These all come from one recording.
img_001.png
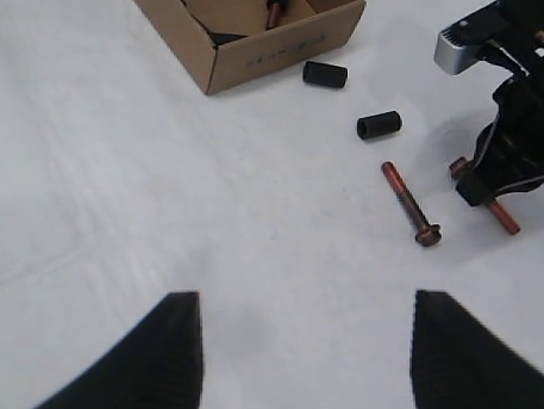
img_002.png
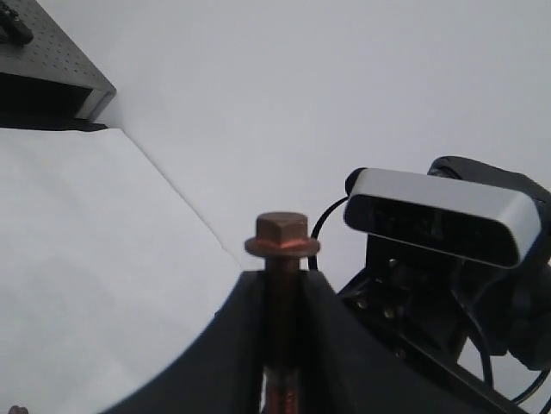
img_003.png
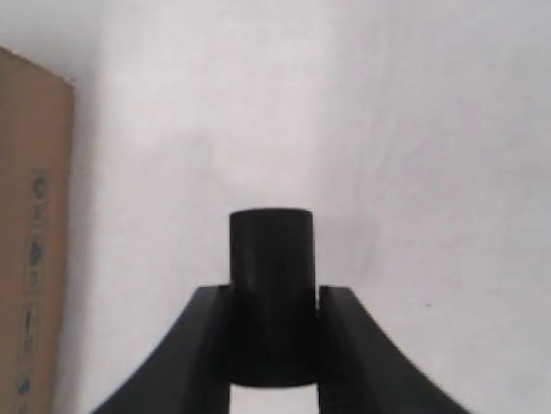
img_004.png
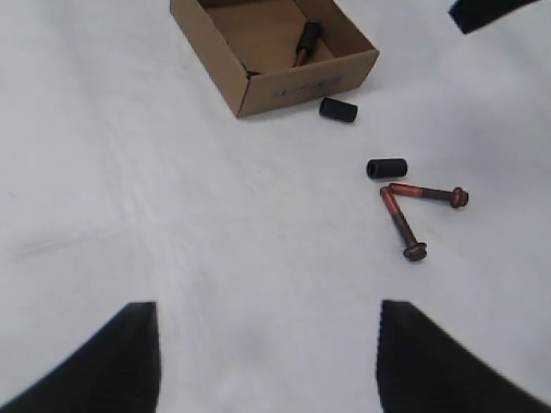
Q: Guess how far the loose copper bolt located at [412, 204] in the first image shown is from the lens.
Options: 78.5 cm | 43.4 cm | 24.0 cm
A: 43.4 cm
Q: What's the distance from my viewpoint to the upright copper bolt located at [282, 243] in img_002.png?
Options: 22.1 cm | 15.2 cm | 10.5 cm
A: 10.5 cm
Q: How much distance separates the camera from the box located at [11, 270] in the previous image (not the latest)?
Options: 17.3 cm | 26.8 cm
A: 17.3 cm
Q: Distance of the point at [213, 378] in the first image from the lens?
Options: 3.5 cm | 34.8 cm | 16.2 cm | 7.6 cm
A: 34.8 cm
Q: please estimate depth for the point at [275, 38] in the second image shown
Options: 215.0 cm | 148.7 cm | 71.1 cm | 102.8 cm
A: 71.1 cm
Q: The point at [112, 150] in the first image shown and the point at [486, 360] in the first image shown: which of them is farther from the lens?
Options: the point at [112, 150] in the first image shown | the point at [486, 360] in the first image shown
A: the point at [112, 150] in the first image shown
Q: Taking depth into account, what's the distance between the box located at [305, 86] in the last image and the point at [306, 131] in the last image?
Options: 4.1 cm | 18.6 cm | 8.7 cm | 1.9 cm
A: 4.1 cm
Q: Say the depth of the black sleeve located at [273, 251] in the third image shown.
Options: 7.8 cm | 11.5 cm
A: 11.5 cm
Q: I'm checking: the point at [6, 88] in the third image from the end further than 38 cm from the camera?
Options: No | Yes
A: Yes
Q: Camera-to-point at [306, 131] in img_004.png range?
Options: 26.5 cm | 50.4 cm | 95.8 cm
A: 50.4 cm
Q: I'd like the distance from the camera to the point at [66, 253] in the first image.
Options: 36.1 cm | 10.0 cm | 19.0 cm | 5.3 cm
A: 36.1 cm
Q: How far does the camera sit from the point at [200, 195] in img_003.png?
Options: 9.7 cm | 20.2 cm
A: 20.2 cm
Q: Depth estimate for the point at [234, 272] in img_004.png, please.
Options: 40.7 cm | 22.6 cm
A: 40.7 cm
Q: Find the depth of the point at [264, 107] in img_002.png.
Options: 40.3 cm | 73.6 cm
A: 73.6 cm
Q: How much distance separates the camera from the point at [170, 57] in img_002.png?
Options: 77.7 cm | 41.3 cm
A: 77.7 cm
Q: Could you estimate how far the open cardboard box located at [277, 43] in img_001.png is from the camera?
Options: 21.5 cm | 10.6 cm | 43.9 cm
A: 43.9 cm
